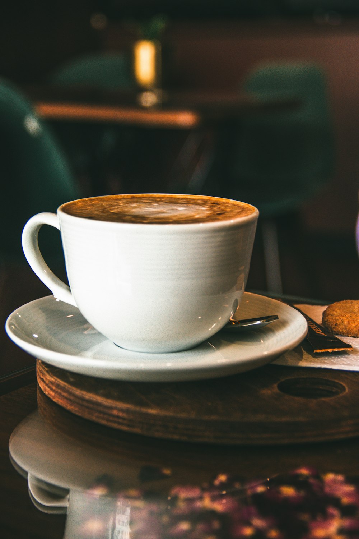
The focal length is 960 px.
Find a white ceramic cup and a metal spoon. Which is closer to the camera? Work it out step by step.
White ceramic cup: at (148, 276), depth ≈ 46.6 cm
Metal spoon: at (248, 323), depth ≈ 51.3 cm
Depths: 46.6 < 51.3
Closer: white ceramic cup
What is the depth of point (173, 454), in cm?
42.7
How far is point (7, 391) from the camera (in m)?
0.49
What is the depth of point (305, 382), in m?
0.48
